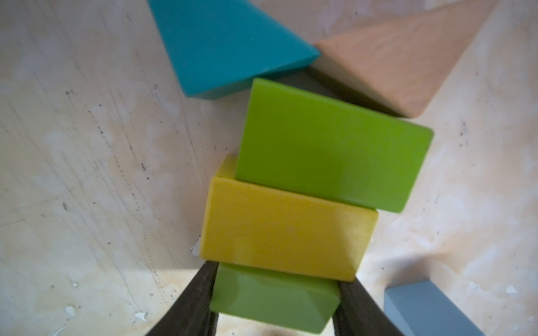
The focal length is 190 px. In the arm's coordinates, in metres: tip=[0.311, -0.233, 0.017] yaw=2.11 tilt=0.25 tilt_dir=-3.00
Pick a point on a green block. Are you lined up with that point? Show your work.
Green block: pixel (273, 297)
Going straight down, the gripper lands at: (271, 267)
Error right in the image ≈ -0.002 m
Error up in the image ≈ 0.008 m (measured in the arm's xy plane; from this camera angle, the point appears below the landing spot)
Image right, in the arm's axes = (cos(yaw), sin(yaw)) = (cos(2.11), sin(2.11)) = (-0.513, 0.858)
Image up, in the arm's axes = (-sin(yaw), cos(yaw)) = (-0.858, -0.513)
Move = error right × image right + error up × image up = -0.002 × (-0.513, 0.858) + 0.008 × (-0.858, -0.513) = (-0.006, -0.006) m
Goal = tip + move = (0.311, -0.233) + (-0.006, -0.006) = (0.305, -0.239) m
Distance to move = √((-0.006)² + (-0.006)²) = 0.008 m
Lined up (within 0.02 m)? 0.008 < 0.02, so yes
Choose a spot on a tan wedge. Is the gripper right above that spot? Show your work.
Tan wedge: pixel (407, 58)
Going straight down, the gripper lands at: (271, 267)
Error right in the image ≈ 0.039 m
Error up in the image ≈ 0.086 m
Image right, in the arm's axes = (cos(yaw), sin(yaw)) = (cos(2.11), sin(2.11)) = (-0.513, 0.858)
Image up, in the arm's axes = (-sin(yaw), cos(yaw)) = (-0.858, -0.513)
Move = error right × image right + error up × image up = 0.039 × (-0.513, 0.858) + 0.086 × (-0.858, -0.513) = (-0.094, -0.011) m
Goal = tip + move = (0.311, -0.233) + (-0.094, -0.011) = (0.217, -0.244) m
Distance to move = √((-0.094)² + (-0.011)²) = 0.095 m
Lined up (within 0.02 m)? 0.095 ≥ 0.02, so no
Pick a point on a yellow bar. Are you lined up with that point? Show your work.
Yellow bar: pixel (287, 229)
Going straight down, the gripper lands at: (271, 267)
Error right in the image ≈ 0.003 m
Error up in the image ≈ 0.037 m
Image right, in the arm's axes = (cos(yaw), sin(yaw)) = (cos(2.11), sin(2.11)) = (-0.513, 0.858)
Image up, in the arm's axes = (-sin(yaw), cos(yaw)) = (-0.858, -0.513)
Move = error right × image right + error up × image up = 0.003 × (-0.513, 0.858) + 0.037 × (-0.858, -0.513) = (-0.033, -0.016) m
Goal = tip + move = (0.311, -0.233) + (-0.033, -0.016) = (0.278, -0.249) m
Distance to move = √((-0.033)² + (-0.016)²) = 0.037 m
Lined up (within 0.02 m)? 0.037 ≥ 0.02, so no
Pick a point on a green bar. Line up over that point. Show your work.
Green bar: pixel (329, 148)
Going straight down, the gripper lands at: (271, 267)
Error right in the image ≈ 0.016 m
Error up in the image ≈ 0.062 m
Image right, in the arm's axes = (cos(yaw), sin(yaw)) = (cos(2.11), sin(2.11)) = (-0.513, 0.858)
Image up, in the arm's axes = (-sin(yaw), cos(yaw)) = (-0.858, -0.513)
Move = error right × image right + error up × image up = 0.016 × (-0.513, 0.858) + 0.062 × (-0.858, -0.513) = (-0.061, -0.018) m
Goal = tip + move = (0.311, -0.233) + (-0.061, -0.018) = (0.250, -0.251) m
Distance to move = √((-0.061)² + (-0.018)²) = 0.064 m
Lined up already (within 0.02 m)? 0.064 ≥ 0.02, so no
